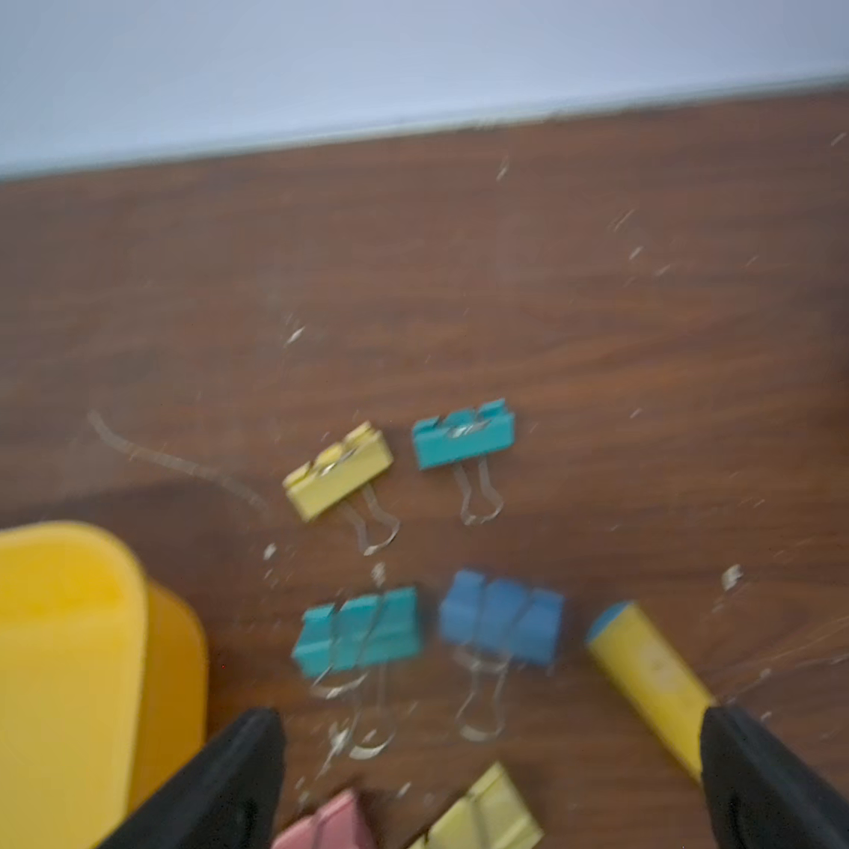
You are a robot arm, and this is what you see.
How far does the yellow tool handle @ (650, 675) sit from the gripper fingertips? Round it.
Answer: 13 centimetres.
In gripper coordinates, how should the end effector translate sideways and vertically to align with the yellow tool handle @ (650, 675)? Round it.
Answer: Right 7 centimetres, down 8 centimetres.
